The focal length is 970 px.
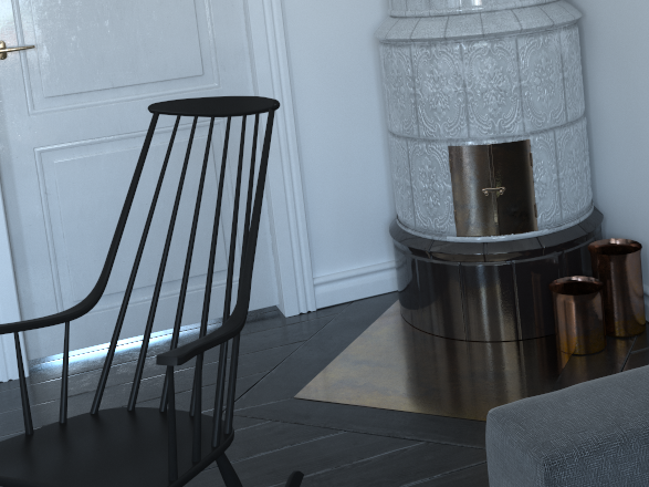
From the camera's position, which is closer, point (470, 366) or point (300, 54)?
point (470, 366)

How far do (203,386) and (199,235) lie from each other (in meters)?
0.63

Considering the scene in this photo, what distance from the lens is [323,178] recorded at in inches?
146

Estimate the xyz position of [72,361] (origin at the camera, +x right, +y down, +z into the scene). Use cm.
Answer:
(-89, 41, 362)

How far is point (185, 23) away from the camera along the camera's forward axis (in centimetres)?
347

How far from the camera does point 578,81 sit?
327cm

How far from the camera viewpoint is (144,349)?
2.42 metres

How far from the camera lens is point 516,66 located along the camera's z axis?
3.08 metres

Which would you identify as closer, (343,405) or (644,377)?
(644,377)

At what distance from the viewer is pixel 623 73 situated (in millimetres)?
3157

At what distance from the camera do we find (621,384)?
6.11ft

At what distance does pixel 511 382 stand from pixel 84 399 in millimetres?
1363

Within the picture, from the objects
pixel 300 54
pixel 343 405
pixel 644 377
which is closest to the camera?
pixel 644 377

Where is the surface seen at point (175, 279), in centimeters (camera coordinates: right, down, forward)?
(-55, 13, 370)

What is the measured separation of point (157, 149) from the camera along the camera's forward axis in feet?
11.7

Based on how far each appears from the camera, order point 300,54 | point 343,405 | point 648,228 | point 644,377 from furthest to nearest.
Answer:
point 300,54 > point 648,228 > point 343,405 > point 644,377

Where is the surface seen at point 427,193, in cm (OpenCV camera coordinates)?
(35, -17, 331)

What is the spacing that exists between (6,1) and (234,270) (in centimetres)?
128

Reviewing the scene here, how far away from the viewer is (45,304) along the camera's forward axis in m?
3.58

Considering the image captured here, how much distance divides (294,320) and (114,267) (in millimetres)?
689

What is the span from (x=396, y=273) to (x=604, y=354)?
0.83 metres

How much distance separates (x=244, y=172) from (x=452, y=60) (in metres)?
0.97

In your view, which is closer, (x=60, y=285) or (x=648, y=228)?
(x=648, y=228)
